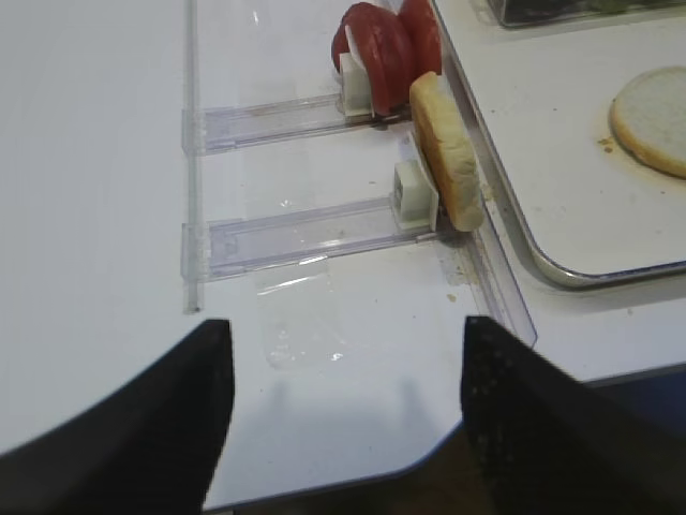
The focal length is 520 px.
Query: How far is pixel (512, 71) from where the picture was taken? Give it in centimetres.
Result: 39.3
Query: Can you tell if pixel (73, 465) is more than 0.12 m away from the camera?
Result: No
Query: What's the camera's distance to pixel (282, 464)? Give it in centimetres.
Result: 25.7
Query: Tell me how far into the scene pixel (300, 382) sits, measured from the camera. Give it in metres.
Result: 0.278
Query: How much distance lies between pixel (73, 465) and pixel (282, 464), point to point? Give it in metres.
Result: 0.212
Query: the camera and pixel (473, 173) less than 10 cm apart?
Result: No
